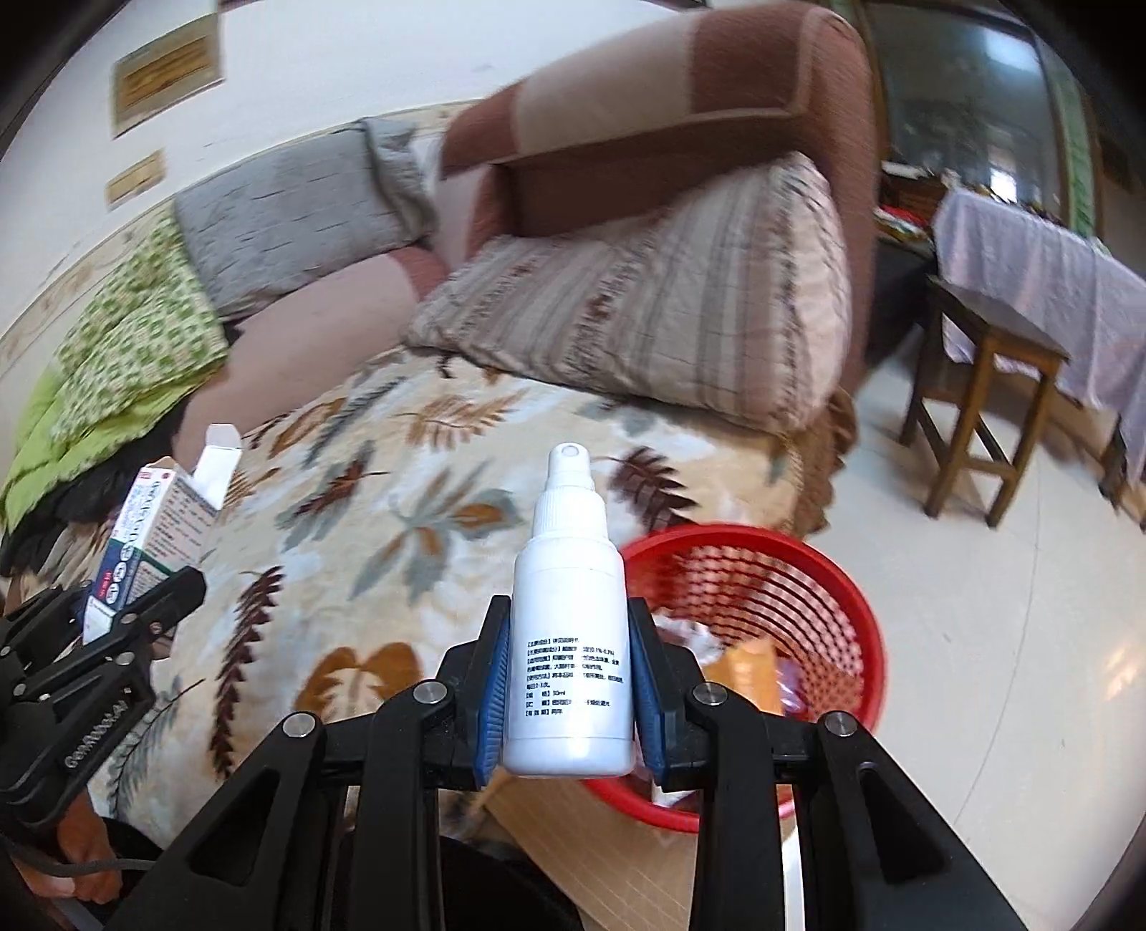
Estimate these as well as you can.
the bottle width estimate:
1.1 inches
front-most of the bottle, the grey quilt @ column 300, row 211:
The bottle
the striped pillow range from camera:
14.8 inches
